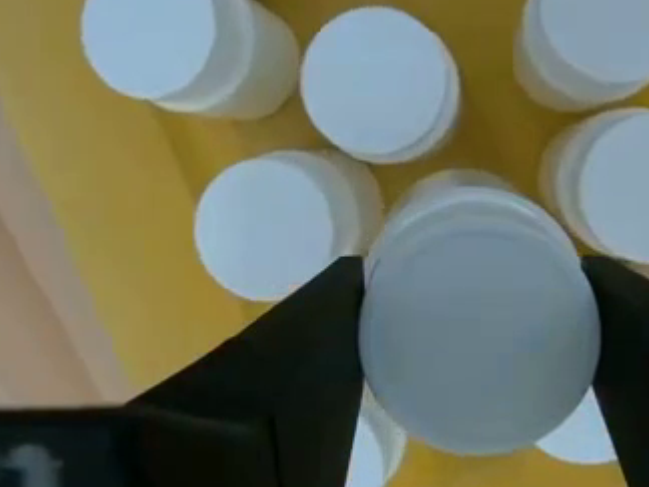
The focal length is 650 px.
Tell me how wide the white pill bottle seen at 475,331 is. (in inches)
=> 1.3 in.
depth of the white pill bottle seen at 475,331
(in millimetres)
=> 93 mm.
